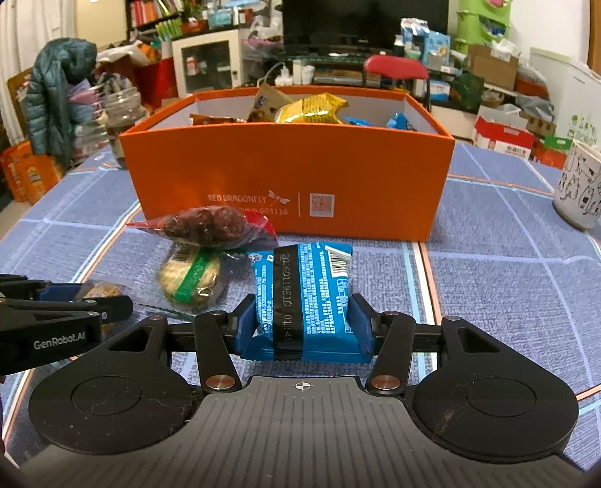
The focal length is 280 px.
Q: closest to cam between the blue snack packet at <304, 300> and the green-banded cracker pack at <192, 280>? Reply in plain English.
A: The blue snack packet is nearer the lens.
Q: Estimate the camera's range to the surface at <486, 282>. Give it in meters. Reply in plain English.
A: Depth: 0.204 m.
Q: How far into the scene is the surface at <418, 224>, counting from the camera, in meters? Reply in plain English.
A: Looks like 0.231 m.
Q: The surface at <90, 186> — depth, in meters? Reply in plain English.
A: Maybe 0.356 m.
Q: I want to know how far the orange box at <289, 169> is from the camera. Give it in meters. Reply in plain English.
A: Approximately 0.209 m.
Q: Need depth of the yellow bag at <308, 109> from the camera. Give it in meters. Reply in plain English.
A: 0.238 m or so.
